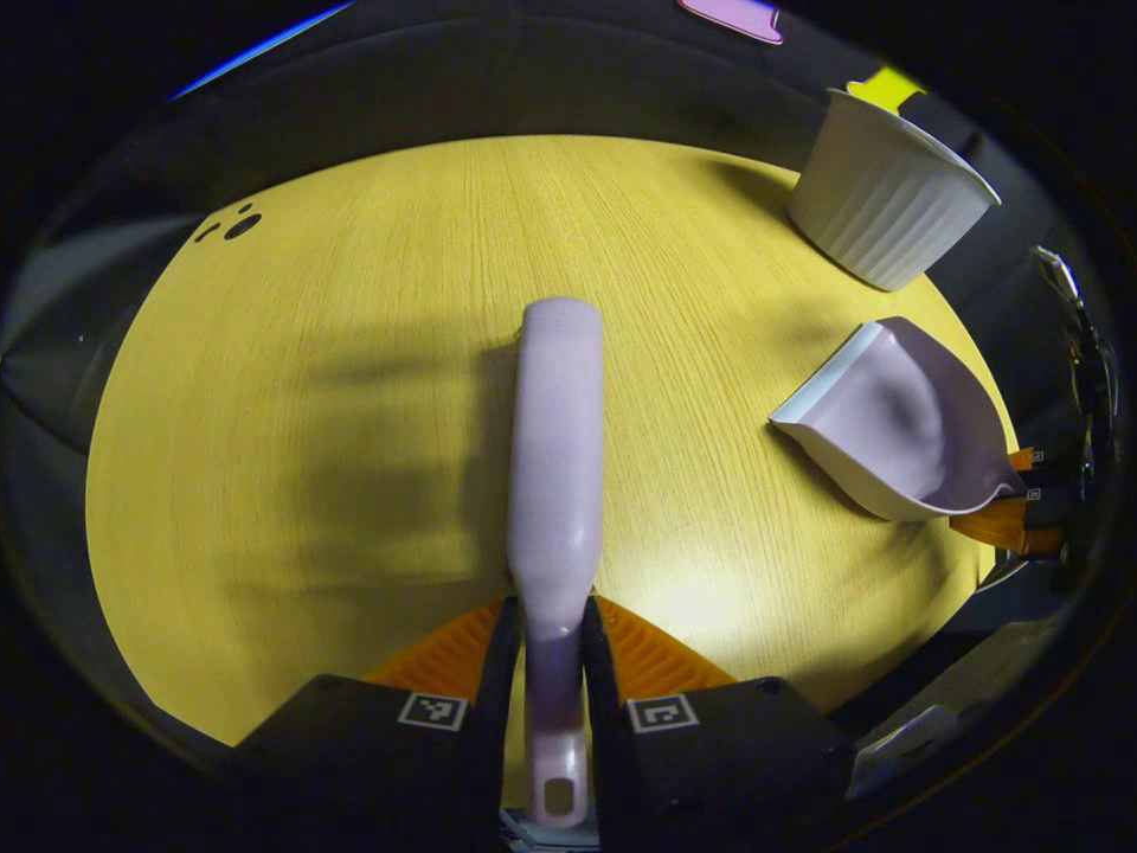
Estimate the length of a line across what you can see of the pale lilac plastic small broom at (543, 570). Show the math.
Actual size ≈ 2.6 cm
Edges: (509, 570), (596, 572)
Size in the image = √((596 - 509)² + (572 - 570)²) = 87 px
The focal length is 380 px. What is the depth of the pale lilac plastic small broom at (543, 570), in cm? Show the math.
Distance from the camera = focal length · actual size / size in the image = 380 · 2.6 / 87 = 11.4 cm
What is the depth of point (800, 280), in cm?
24.7
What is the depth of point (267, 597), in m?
0.152
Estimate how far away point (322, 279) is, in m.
0.220
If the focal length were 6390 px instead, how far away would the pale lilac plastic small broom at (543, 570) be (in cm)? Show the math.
Distance from the camera = focal length · actual size / size in the image = 6390 · 2.6 / 87 = 191.0 cm
